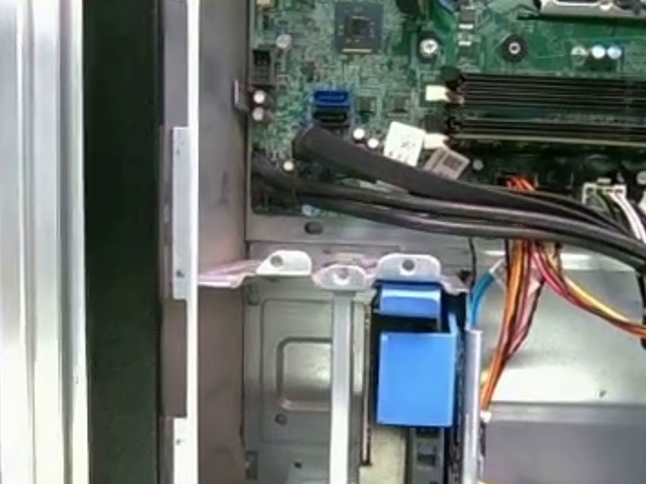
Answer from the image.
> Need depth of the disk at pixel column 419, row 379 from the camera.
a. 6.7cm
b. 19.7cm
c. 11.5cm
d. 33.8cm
b.
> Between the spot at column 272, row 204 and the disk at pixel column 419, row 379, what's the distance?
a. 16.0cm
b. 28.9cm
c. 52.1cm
a.
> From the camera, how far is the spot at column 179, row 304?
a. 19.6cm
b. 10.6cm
a.
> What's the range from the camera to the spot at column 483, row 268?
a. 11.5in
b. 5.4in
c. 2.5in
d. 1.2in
a.
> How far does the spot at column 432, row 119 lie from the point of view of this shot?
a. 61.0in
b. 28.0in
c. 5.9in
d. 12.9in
d.
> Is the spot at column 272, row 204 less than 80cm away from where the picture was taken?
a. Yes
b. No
a.
